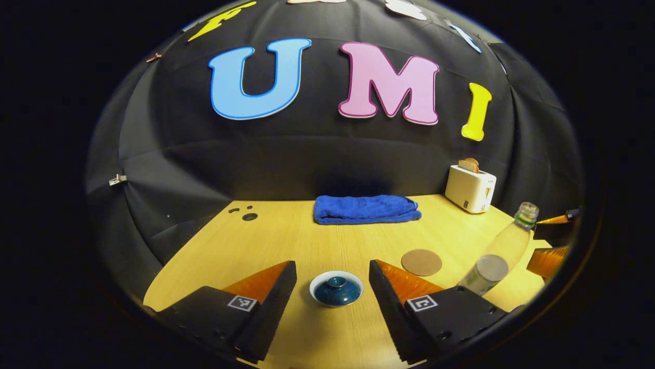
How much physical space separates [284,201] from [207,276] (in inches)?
18.64

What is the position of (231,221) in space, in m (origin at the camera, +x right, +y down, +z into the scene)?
(-0.344, 0.146, 0.517)

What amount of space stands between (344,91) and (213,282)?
650 mm

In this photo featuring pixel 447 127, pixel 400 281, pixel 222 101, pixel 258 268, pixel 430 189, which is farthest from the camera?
pixel 430 189

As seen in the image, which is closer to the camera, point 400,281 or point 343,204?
point 400,281

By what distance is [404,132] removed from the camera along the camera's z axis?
0.512m

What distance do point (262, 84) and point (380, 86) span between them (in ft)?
1.179

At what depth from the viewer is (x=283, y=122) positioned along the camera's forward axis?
1.572ft

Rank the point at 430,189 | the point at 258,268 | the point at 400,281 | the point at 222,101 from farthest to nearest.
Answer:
the point at 430,189 > the point at 222,101 > the point at 258,268 > the point at 400,281

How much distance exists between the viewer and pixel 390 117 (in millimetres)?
482

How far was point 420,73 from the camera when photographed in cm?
38.0

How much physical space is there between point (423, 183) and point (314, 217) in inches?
18.90

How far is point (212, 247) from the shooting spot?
13.76 inches

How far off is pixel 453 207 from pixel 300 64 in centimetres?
80.9

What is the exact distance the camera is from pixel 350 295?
18.7 cm

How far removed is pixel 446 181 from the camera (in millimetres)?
633

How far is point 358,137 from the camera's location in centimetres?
52.2

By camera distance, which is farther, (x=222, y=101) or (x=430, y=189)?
(x=430, y=189)

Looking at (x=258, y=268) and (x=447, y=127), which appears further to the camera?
(x=447, y=127)

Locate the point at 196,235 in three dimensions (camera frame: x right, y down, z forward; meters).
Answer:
(-0.421, 0.180, 0.392)

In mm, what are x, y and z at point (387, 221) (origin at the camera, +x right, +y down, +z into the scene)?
(188, 133, 496)

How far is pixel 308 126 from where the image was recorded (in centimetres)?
49.4

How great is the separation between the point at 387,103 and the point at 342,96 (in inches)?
5.58
